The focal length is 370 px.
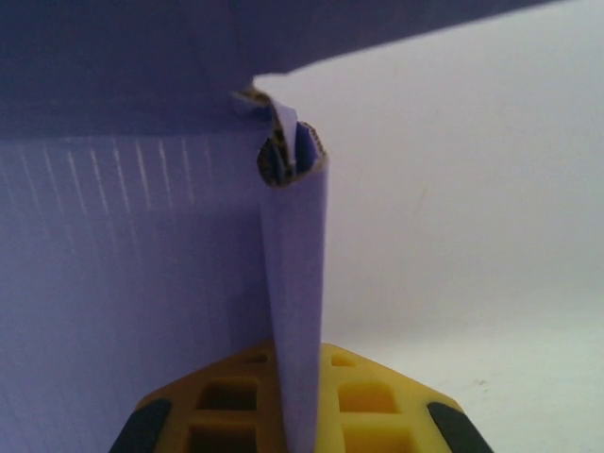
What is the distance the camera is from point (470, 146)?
0.15 m

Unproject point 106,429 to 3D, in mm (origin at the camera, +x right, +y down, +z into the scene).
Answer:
(-72, 74, 132)

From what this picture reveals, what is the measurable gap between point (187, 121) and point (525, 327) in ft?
0.50

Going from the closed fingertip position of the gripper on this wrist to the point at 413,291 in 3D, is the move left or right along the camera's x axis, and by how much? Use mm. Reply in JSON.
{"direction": "right", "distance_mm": 41}

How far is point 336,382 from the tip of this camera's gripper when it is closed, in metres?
0.02

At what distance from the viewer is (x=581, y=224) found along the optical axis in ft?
0.49

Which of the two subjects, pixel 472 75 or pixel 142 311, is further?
pixel 472 75

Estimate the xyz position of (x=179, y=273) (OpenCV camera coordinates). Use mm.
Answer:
(-44, 17, 132)

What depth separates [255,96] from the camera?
0.14 meters

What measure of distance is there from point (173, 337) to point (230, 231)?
0.04 m

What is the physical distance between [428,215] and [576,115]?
0.08 metres

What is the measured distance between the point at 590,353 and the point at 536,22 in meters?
0.14

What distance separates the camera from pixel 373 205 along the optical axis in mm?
144

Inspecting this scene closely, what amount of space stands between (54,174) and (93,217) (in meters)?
0.02

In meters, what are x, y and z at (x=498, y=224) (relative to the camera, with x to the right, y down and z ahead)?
(0.078, -0.001, 0.147)

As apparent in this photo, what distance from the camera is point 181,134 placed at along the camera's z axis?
13.1cm

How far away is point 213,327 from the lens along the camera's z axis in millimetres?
134

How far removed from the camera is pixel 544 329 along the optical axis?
0.475ft

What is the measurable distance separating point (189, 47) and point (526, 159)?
143 millimetres

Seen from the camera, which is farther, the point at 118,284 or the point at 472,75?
the point at 472,75

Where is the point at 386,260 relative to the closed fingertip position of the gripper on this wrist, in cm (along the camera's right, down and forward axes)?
(3.1, -2.2, 4.9)

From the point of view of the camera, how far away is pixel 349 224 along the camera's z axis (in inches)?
5.61

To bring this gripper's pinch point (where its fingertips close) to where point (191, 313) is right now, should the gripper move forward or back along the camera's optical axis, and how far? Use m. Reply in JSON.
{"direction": "forward", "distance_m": 0.039}

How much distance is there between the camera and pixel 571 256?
0.15 m
